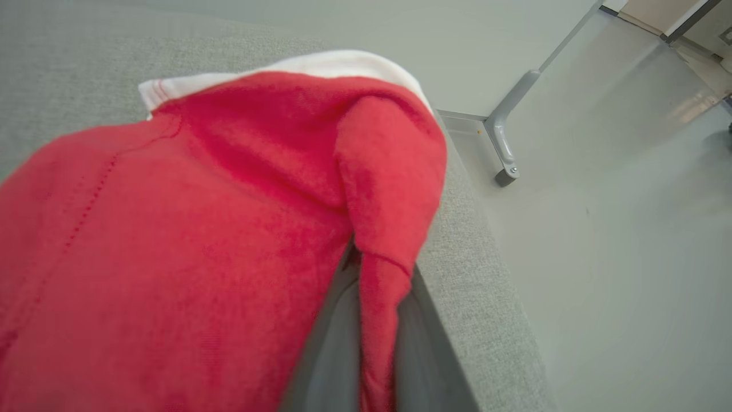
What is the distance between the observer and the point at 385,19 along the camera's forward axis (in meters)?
0.430

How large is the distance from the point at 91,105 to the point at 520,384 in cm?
25.2

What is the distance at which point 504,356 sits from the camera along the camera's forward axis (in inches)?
5.64

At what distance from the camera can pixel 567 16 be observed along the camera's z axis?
47.4 cm

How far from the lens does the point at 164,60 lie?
158mm

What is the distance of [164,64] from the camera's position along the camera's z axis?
15.6 cm

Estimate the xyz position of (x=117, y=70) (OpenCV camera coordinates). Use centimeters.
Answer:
(-13.2, -7.2, 14.4)

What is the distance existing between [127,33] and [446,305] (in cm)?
23.8

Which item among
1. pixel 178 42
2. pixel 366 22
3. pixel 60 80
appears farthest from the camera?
pixel 366 22

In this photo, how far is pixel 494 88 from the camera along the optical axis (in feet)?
1.902

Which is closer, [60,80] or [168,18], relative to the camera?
[60,80]

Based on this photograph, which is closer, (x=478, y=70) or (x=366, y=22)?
(x=366, y=22)

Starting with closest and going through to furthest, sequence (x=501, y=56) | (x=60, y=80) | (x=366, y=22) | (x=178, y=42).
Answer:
(x=60, y=80) < (x=178, y=42) < (x=366, y=22) < (x=501, y=56)

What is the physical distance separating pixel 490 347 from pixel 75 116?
0.758 ft

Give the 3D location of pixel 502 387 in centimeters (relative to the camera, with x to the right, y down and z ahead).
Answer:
(6.7, 8.9, 13.5)

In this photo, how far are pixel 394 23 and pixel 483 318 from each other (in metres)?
0.448

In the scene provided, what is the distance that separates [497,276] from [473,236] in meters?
0.027

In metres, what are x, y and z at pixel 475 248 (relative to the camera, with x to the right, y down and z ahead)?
(0.067, 0.026, 0.171)

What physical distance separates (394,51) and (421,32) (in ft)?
0.170

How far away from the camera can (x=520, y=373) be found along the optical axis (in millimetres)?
141

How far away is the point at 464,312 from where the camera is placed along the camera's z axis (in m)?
0.148

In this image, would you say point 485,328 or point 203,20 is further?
point 203,20

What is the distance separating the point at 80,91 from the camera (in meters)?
0.131
